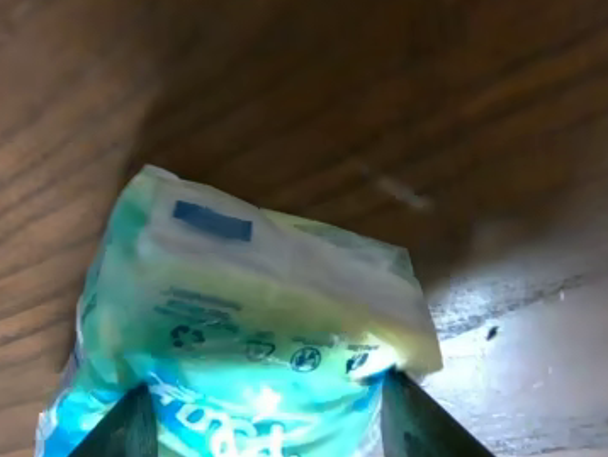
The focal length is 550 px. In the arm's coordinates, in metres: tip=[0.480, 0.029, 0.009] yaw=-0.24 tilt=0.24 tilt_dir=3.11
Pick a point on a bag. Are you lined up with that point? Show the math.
Bag: at (253, 311)
Where the gripper would land: (253, 429)
Gap right in the picture ≈ -0.001 m
Gap up in the picture ≈ 0.025 m
Picture right, in the arm's axes = (cos(yaw), sin(yaw)) = (cos(-0.24), sin(-0.24)) = (0.971, -0.238)
Picture up, in the arm's axes = (-sin(yaw), cos(yaw)) = (0.238, 0.971)
Move = gap right * picture right + gap up * picture up = -0.001 * (0.971, -0.238) + 0.025 * (0.238, 0.971) = (0.005, 0.025) m
Target = tip + move = (0.480, 0.029) + (0.005, 0.025) = (0.485, 0.054) m
Length of the move = sqrt(0.005^2 + 0.025^2) = 0.025 m
Lined up (within 0.02 m)? 0.025 >= 0.02, so no
